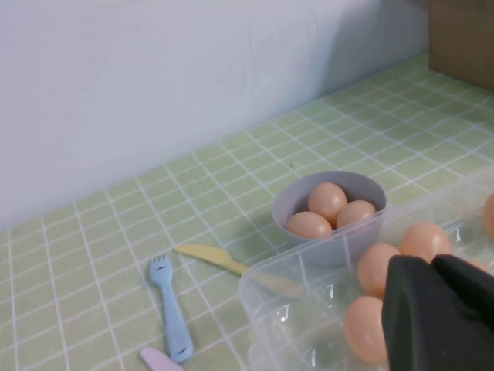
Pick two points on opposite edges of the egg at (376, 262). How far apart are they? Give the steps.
Physical span ≈ 4.5 cm
Edges: (366, 291), (384, 244)
Span in the image = sqrt((384 - 366)^2 + (291 - 244)^2) = 50 px
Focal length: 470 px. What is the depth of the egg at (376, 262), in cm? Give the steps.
Distance = focal length * physical span / span in the image = 470 * 4.5 / 50 = 42.3 cm
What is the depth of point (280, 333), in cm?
42.2
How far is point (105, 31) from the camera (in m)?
0.62
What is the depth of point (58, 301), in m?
0.53
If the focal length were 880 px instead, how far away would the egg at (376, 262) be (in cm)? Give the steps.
Distance = focal length * physical span / span in the image = 880 * 4.5 / 50 = 79.2 cm
